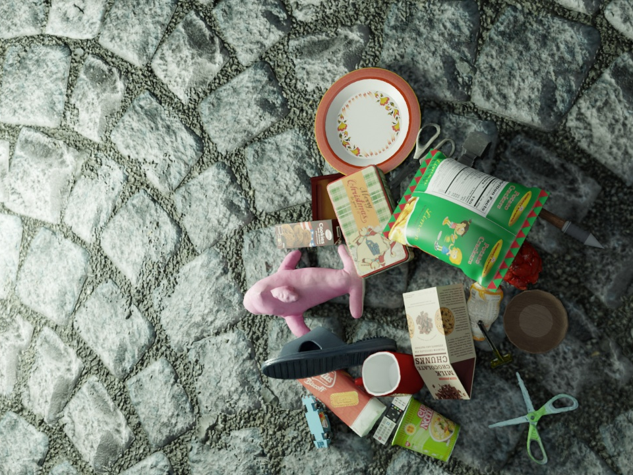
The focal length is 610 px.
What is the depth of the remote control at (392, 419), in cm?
119.5
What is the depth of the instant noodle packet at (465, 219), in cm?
108.4
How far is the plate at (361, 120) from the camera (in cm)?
124.5
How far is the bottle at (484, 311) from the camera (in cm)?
113.4
